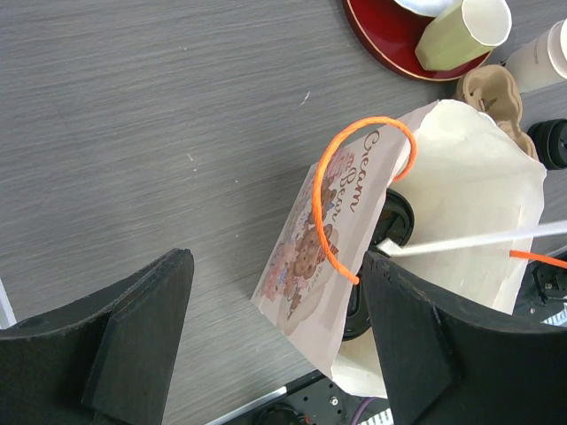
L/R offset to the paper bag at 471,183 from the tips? right: 18 centimeters
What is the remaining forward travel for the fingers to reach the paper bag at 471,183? approximately 15 centimeters
